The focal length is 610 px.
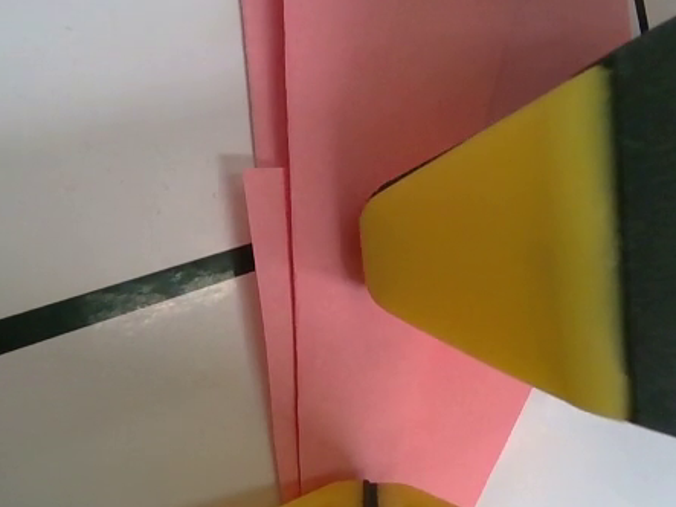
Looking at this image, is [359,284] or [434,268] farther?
[359,284]

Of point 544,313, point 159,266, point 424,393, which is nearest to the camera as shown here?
point 544,313

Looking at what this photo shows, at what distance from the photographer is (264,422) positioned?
88mm

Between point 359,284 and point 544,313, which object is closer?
point 544,313

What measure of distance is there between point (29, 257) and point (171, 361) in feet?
0.07

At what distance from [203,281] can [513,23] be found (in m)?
0.08

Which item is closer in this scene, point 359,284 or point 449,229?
point 449,229

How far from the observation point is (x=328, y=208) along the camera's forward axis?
95 millimetres

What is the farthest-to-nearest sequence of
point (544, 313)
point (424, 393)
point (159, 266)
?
point (424, 393) > point (159, 266) > point (544, 313)

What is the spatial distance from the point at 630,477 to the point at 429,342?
0.222 feet

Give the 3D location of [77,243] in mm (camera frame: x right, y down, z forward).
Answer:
(-33, -1, 77)

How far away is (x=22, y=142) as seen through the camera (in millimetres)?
75

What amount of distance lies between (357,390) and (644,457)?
0.08 metres

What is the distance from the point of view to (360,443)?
0.313 ft

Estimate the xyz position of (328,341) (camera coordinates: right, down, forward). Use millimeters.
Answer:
(-1, 14, 94)

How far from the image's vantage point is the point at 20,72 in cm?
7.5

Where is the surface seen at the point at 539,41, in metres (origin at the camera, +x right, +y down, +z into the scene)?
(0.041, -0.043, 0.124)

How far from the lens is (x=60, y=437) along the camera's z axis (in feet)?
0.24

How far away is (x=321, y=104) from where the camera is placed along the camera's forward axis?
96 millimetres

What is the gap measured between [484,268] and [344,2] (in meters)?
0.06

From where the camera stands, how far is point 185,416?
8.2 centimetres

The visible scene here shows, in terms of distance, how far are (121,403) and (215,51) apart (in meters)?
0.05

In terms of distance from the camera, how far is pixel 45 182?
76 millimetres
